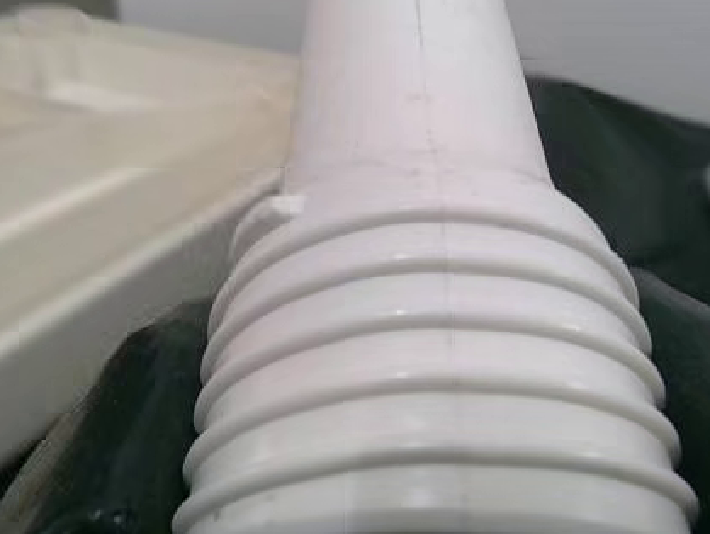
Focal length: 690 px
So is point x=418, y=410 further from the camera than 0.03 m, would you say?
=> Yes.
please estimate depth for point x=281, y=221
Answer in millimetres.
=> About 68 mm.
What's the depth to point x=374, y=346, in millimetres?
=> About 57 mm.
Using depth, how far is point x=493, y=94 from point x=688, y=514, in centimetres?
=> About 4.7 cm.
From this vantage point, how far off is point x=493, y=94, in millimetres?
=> About 78 mm.
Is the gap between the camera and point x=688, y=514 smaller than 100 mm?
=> Yes.
